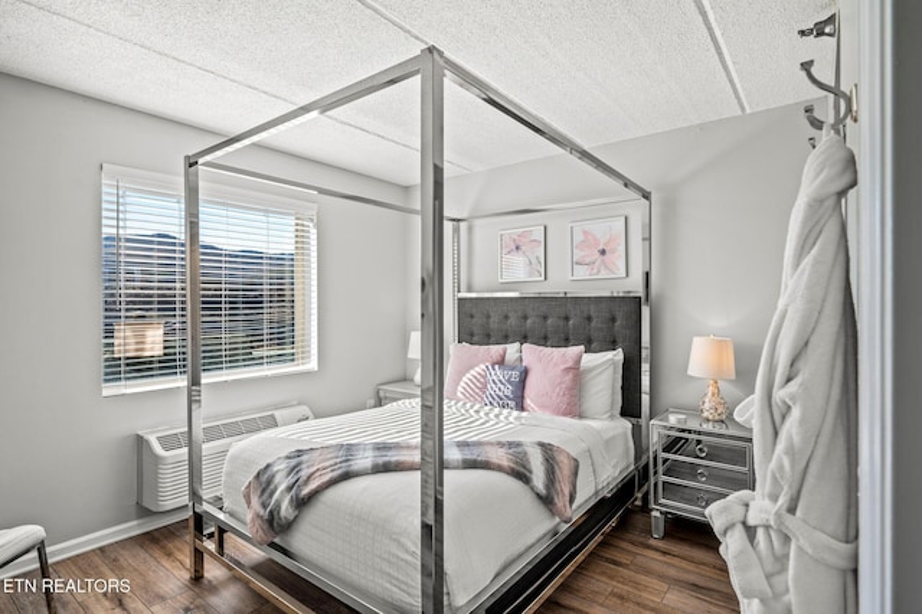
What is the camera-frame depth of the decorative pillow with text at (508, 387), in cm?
318.2
